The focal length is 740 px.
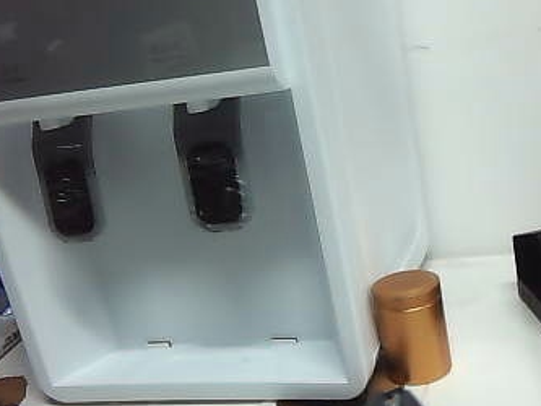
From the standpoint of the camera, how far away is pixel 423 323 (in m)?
0.470

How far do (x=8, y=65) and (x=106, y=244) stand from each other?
0.484 ft

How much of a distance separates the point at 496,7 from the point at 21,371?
0.494 m

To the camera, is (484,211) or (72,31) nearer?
(72,31)

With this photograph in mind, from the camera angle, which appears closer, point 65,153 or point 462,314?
point 65,153

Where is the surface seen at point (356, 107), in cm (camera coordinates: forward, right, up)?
(48.0, 5.6, 6.2)

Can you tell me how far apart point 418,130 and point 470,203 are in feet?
0.269

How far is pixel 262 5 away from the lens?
38.6 centimetres

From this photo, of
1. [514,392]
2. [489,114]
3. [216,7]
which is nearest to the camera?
[216,7]

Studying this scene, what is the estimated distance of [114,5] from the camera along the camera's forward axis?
0.416 meters

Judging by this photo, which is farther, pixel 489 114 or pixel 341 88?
pixel 489 114

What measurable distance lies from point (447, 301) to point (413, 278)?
11.8cm

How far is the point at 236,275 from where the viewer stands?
524 mm

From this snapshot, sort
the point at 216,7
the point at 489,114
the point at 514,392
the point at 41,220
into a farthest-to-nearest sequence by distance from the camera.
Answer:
the point at 489,114 → the point at 41,220 → the point at 514,392 → the point at 216,7

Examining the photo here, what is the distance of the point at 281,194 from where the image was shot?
18.85 inches

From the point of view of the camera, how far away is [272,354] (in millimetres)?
523

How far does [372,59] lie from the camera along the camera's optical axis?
1.727 ft

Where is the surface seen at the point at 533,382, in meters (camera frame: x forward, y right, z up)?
(0.455, 0.168, -0.116)

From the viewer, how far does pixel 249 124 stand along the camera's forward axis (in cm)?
46.4

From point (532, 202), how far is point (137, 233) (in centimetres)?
33.7

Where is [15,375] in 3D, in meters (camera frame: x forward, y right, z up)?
(0.646, -0.207, -0.143)

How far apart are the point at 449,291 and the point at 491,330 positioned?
7.8 centimetres

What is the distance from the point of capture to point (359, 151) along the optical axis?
481mm
